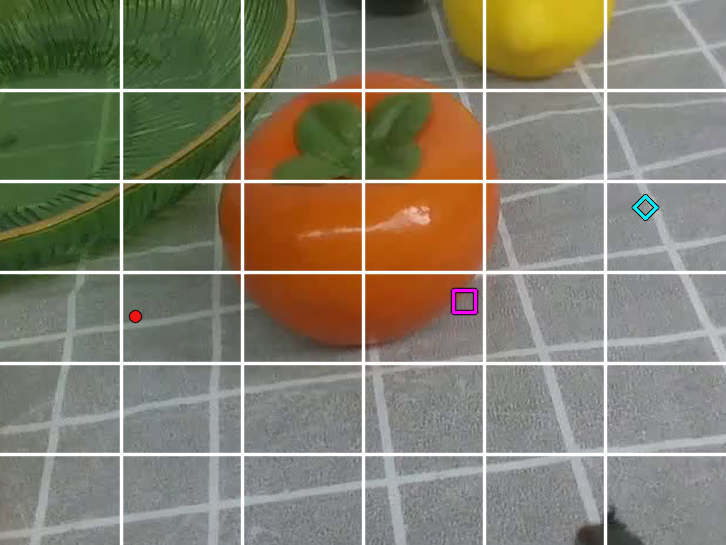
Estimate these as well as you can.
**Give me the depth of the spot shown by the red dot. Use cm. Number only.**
34.1

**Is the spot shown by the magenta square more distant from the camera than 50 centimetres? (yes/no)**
no

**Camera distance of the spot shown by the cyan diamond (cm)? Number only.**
35.3

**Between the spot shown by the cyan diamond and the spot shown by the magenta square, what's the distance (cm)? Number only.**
7.2

